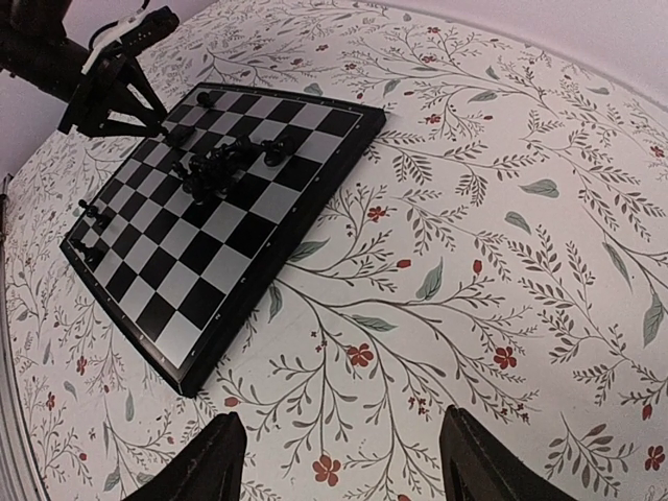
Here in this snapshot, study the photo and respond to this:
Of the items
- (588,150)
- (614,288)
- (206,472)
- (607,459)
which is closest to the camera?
(206,472)

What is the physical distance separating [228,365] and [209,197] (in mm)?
145

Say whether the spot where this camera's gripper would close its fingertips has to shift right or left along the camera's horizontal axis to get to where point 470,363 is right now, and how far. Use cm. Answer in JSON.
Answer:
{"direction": "right", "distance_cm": 7.9}

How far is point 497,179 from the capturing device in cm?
25.3

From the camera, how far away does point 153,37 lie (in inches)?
9.55

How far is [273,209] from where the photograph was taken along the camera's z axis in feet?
0.889

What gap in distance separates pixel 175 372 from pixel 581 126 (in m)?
0.391

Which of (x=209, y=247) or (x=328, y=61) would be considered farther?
(x=328, y=61)

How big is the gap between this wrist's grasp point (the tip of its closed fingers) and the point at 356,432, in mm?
115

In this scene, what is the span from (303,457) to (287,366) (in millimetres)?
61

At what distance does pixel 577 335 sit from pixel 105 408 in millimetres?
361

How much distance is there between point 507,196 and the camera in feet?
0.799

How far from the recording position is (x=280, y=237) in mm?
257

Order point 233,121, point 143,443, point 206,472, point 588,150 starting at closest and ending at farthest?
1. point 206,472
2. point 143,443
3. point 588,150
4. point 233,121

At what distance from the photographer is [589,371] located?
0.171 meters

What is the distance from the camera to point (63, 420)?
0.242 m

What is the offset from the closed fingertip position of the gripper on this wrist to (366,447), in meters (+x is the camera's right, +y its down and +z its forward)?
(0.017, 0.065, 0.093)

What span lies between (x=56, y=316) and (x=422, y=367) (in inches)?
14.81

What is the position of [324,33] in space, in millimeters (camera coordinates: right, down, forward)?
(-16, -299, 436)

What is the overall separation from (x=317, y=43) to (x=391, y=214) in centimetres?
30.8

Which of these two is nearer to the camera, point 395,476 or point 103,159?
point 395,476

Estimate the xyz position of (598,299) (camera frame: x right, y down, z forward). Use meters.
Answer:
(0.173, 0.034, 0.189)

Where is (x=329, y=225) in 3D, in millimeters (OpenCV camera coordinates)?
(-5, -17, 271)

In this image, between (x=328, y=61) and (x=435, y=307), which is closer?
(x=435, y=307)

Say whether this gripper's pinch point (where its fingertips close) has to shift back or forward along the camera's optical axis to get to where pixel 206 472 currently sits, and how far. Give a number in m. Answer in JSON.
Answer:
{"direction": "back", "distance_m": 0.024}

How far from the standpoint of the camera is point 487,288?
0.216m

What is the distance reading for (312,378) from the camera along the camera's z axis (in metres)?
0.216
